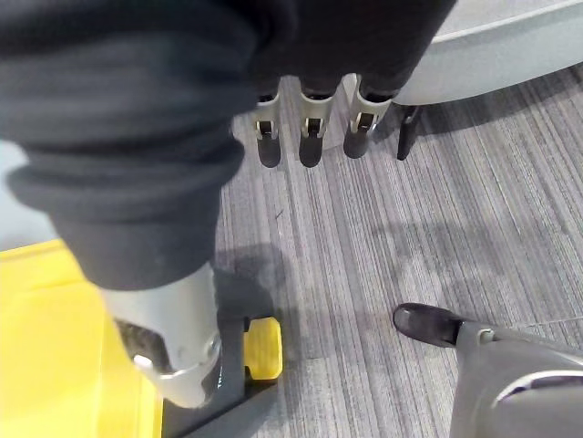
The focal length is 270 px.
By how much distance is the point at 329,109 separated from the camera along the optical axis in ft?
0.463

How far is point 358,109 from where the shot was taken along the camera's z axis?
0.120m

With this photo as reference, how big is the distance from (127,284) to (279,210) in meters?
0.710

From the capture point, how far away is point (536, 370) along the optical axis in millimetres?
202

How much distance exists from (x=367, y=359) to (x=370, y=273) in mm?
179

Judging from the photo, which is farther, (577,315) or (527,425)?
(577,315)

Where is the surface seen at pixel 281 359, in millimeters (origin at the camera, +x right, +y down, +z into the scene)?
(-5, 295, 628)

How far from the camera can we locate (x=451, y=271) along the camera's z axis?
1.884 ft

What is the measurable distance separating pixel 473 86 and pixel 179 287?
0.471 meters

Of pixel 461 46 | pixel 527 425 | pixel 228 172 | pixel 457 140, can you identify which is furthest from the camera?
pixel 457 140

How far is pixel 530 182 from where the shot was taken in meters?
0.581

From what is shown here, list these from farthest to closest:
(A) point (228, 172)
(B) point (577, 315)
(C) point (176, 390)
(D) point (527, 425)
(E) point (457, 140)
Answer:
(E) point (457, 140) > (B) point (577, 315) > (D) point (527, 425) > (C) point (176, 390) > (A) point (228, 172)

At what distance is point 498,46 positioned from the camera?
330 mm

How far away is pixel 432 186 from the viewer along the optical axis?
2.105 feet

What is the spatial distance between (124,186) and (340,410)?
651mm

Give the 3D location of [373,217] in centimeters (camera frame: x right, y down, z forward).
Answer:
(21.6, -2.9, 66.2)

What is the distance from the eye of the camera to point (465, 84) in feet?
1.222

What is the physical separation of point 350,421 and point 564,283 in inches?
19.13

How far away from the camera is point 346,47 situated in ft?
0.187

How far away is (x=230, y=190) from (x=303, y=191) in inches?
9.68

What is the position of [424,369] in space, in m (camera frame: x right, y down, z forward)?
(0.273, 0.272, 0.537)

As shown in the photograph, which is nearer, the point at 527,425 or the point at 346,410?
the point at 527,425

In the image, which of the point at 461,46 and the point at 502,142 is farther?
the point at 502,142
